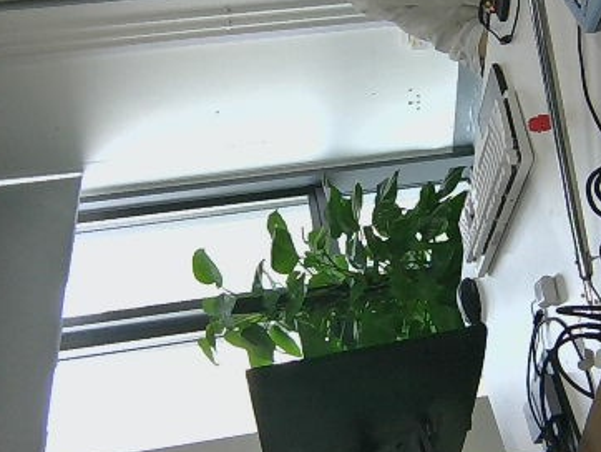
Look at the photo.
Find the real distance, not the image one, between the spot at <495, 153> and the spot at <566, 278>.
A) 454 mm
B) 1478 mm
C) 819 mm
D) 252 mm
D
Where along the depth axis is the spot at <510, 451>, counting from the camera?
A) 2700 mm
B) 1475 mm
B
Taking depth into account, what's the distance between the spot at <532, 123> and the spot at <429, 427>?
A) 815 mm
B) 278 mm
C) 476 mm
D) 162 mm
C
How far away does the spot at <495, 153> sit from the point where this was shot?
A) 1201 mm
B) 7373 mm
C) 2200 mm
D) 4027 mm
A
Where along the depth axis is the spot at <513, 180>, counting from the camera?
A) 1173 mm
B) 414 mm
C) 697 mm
A
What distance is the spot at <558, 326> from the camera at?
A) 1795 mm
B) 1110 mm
B
